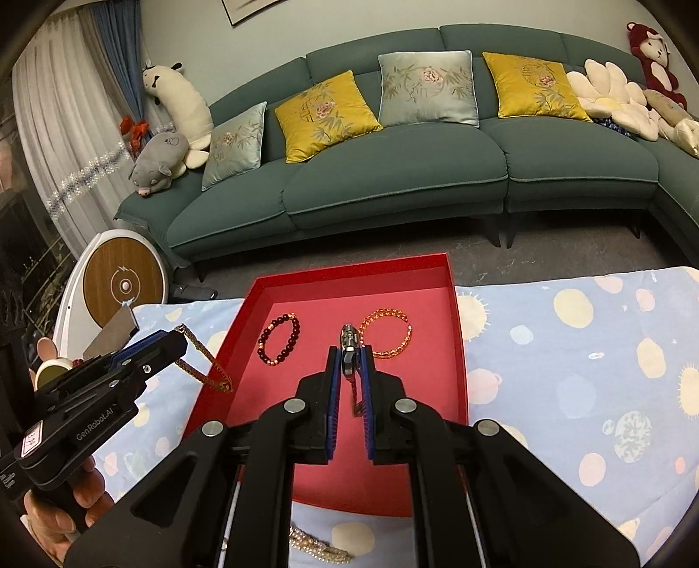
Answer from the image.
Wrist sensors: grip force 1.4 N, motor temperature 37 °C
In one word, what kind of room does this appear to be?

Lounge

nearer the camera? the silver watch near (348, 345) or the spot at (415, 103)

the silver watch near (348, 345)

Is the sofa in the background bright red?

No, the sofa is dark green.

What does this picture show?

Two black grippers, one held by a hand, are handling jewellery over a red tray that holds two beaded bracelets, on a patterned light blue cloth in front of a green sofa with cushions and soft toys.

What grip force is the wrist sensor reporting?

The reported grip force is 1.4 N.

